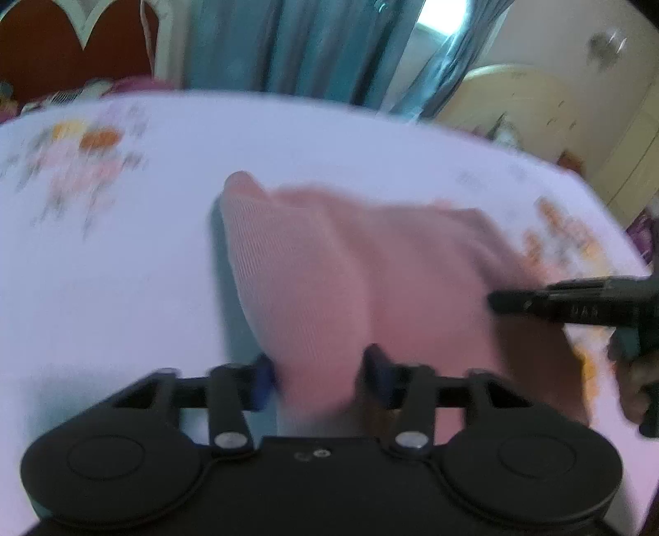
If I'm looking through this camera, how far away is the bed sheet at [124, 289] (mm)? 199 mm.
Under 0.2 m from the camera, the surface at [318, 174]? No.
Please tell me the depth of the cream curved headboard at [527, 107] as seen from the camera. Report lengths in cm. 134.6 cm.
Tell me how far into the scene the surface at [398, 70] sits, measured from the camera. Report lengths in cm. 119.6 cm.
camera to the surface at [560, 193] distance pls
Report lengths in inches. 26.0 in.
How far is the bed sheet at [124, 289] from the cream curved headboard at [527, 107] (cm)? 211.0 cm.
